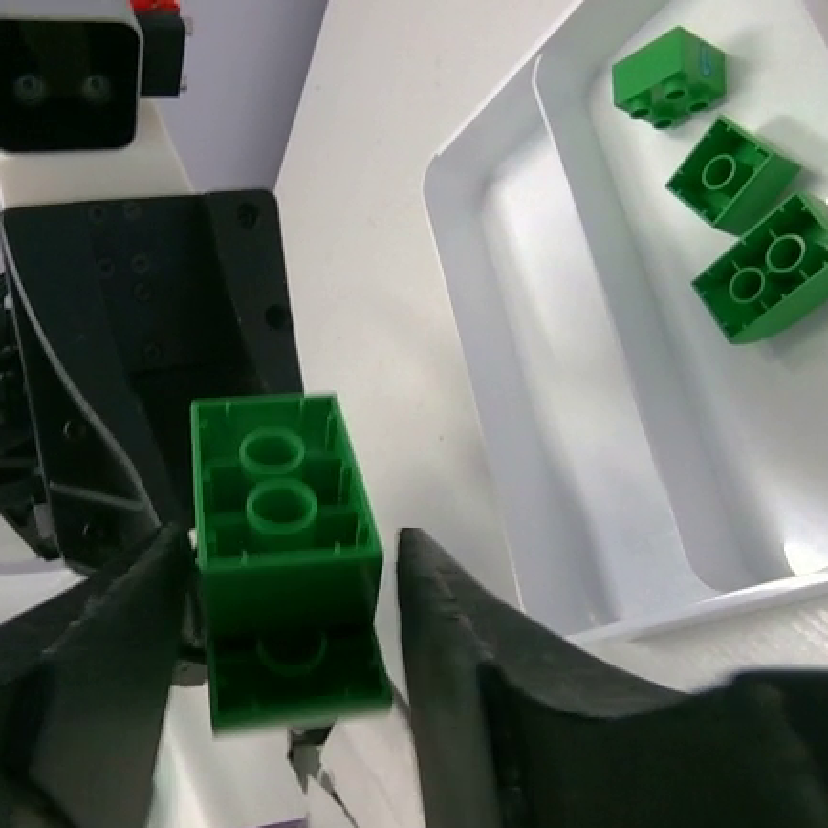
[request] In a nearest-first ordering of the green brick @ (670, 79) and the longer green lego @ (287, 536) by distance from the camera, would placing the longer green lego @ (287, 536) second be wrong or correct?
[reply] wrong
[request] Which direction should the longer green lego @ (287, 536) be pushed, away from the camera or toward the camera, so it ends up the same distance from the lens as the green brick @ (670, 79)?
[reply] away from the camera
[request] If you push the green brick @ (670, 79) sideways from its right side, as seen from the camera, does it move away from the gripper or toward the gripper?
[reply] toward the gripper
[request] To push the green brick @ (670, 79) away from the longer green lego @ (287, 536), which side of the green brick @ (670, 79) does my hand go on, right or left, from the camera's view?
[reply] left
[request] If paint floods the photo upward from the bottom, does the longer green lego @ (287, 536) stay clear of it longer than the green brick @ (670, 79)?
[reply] no
